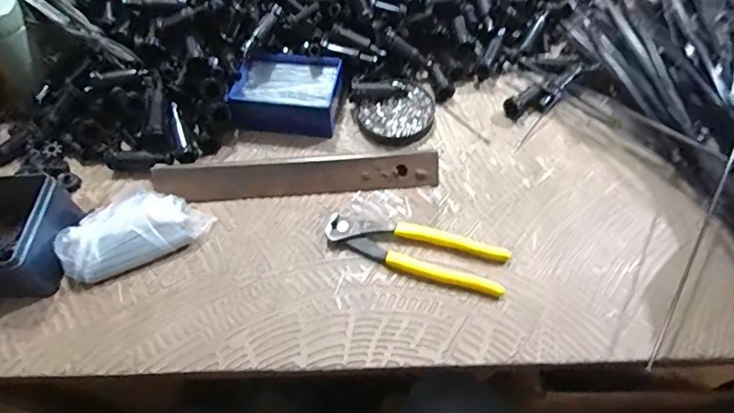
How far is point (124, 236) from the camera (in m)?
0.445
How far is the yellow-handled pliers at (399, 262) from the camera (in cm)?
46.2
